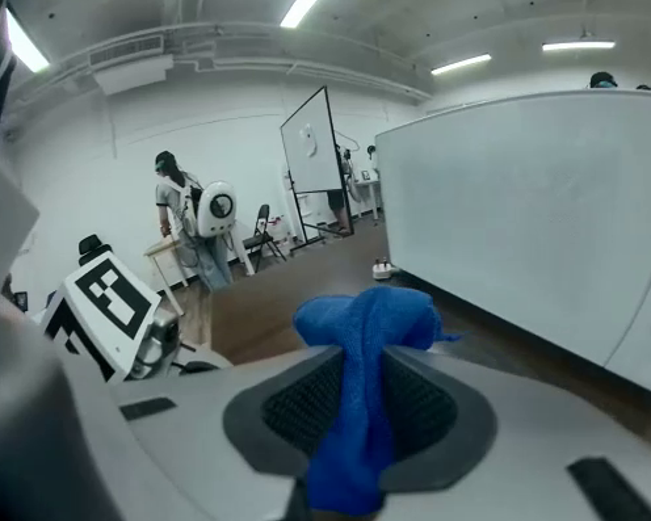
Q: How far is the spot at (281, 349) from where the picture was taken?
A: ~0.27 m
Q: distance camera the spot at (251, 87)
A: ~2.46 m
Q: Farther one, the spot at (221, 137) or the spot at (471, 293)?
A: The spot at (221, 137)
